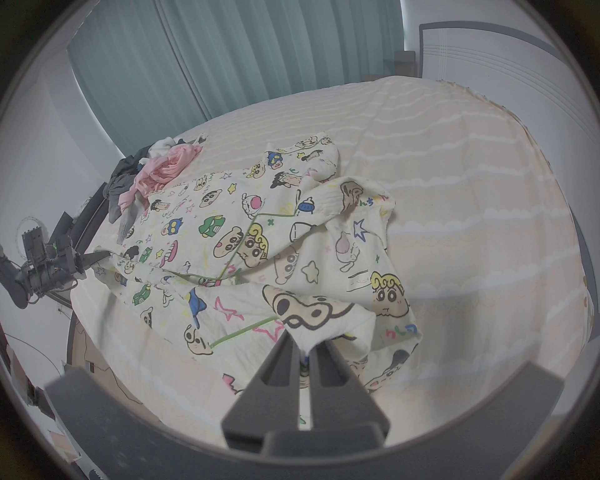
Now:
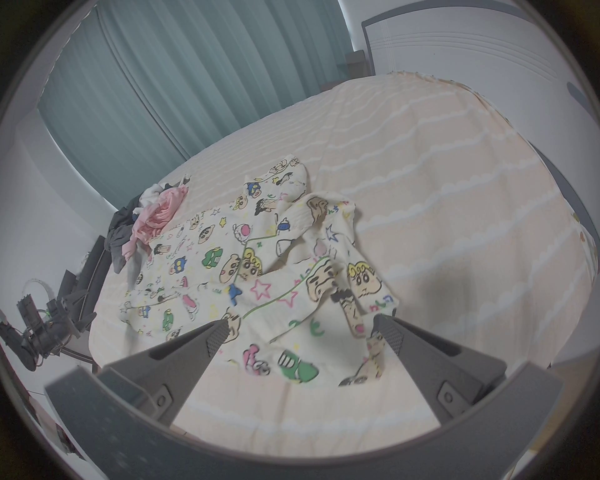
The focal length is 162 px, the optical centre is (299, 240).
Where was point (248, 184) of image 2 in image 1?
[270, 153]
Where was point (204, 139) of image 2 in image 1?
[230, 104]
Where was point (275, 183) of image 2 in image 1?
[300, 158]
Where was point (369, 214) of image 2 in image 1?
[404, 218]
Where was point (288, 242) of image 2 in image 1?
[307, 227]
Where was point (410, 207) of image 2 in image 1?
[449, 222]
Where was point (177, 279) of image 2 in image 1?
[168, 242]
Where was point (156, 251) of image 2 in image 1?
[153, 207]
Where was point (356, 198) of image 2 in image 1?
[394, 196]
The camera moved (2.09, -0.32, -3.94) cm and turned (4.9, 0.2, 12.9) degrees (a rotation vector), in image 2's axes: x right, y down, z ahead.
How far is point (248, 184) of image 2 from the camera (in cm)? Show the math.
Match in image 1: (270, 153)
Lens distortion: too large to triangulate
Depth ≈ 35.4 cm
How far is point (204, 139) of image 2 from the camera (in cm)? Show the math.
Match in image 1: (230, 104)
Lens distortion: too large to triangulate
Depth ≈ 121.3 cm
